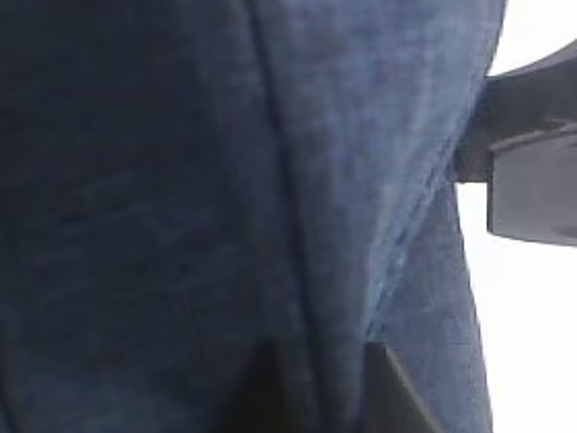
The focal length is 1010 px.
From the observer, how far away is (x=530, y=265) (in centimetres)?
41.3

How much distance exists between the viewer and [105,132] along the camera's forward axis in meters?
0.104

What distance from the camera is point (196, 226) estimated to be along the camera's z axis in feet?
0.352

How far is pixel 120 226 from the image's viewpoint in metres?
0.107

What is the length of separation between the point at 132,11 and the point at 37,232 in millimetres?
26

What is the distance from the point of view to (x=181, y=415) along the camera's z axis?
114 mm

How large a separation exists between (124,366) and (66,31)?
0.122 ft

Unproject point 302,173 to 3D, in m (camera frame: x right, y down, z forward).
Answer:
(0.001, -0.004, 0.098)

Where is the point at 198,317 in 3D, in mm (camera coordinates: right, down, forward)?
(-10, 11, 111)

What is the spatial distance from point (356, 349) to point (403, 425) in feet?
0.035

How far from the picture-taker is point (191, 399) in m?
0.114

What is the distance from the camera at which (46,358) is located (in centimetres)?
11.2

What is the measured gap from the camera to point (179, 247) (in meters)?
0.108

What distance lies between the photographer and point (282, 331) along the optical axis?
104 millimetres

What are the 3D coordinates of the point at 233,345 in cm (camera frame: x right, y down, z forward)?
(-0.6, 1.4, 11.1)
